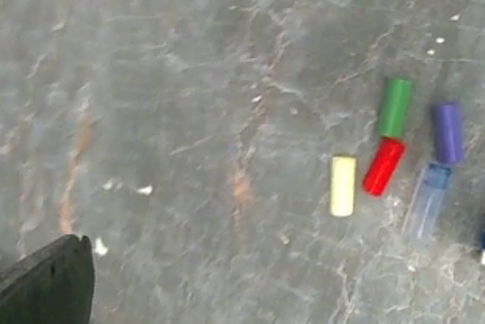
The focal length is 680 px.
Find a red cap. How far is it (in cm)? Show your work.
Position in the image: (391, 150)
Edge pixels: (371, 195), (395, 138)
Size in pixels = √((395 − 371)² + (195 − 138)²) = 62 px
Physical size ≈ 3.2 cm
Depth = focal length × physical size / size in pixels = 680 × 3.2 / 62 = 35.1 cm
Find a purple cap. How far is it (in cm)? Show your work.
Position in the image: (446, 115)
Edge pixels: (445, 102), (450, 164)
Size in pixels = √((450 − 445)² + (164 − 102)²) = 62 px
Physical size ≈ 3.1 cm
Depth = focal length × physical size / size in pixels = 680 × 3.1 / 62 = 34.0 cm
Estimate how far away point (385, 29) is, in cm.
35.4
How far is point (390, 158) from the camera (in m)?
0.354
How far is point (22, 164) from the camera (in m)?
0.409
